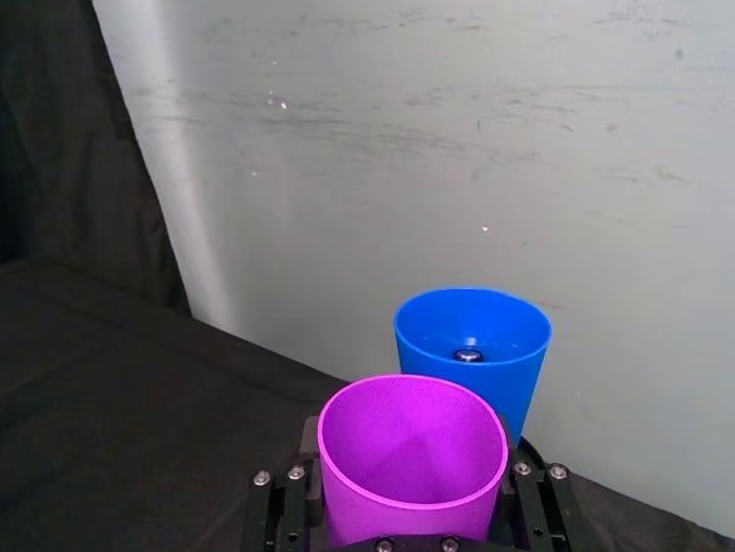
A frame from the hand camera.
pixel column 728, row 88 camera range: 44.1 centimeters
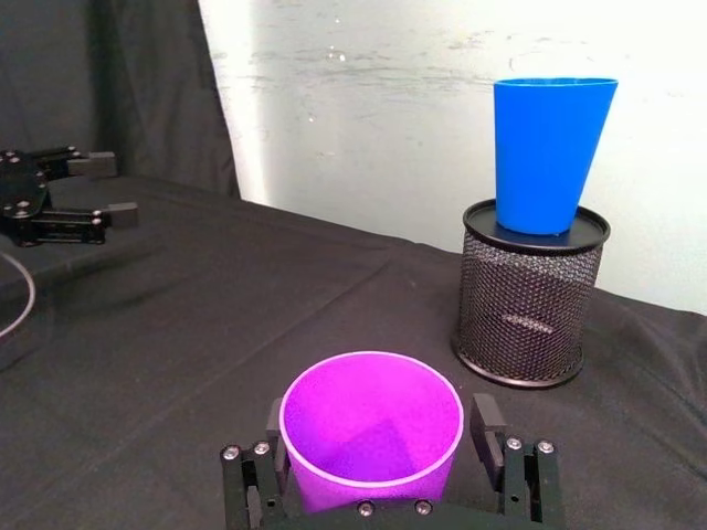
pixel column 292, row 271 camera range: 42.9 centimeters
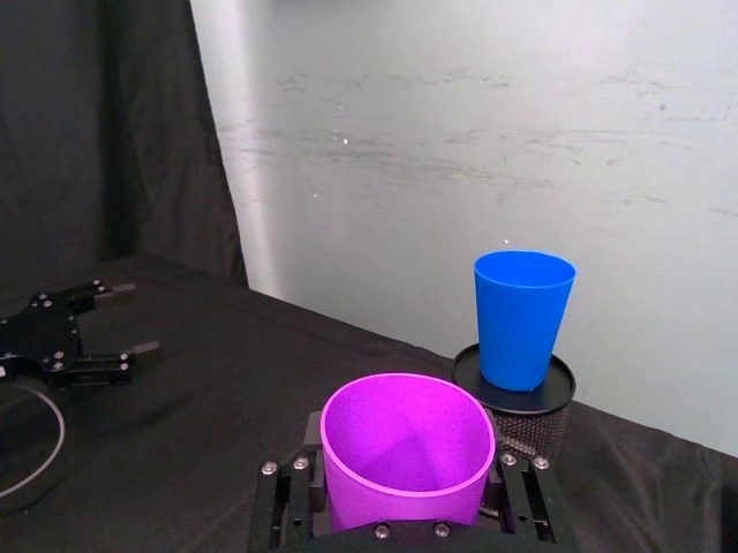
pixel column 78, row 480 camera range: 36.3 centimeters
